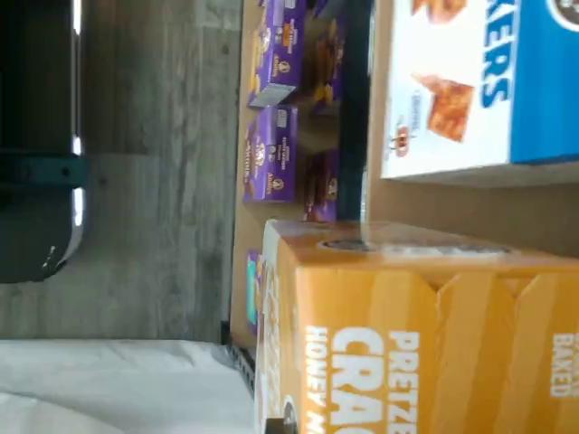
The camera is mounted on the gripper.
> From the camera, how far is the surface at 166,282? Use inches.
Roughly 41.1 in.
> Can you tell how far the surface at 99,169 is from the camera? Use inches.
Roughly 39.8 in.
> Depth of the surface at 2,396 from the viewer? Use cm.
Roughly 92.5 cm.
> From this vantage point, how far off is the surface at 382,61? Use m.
Roughly 0.354 m.
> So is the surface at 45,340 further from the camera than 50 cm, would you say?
Yes.
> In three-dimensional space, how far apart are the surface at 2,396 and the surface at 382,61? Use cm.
Roughly 88.6 cm.
